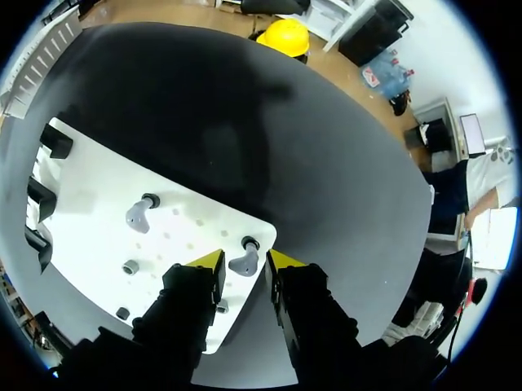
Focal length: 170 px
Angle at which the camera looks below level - 75°
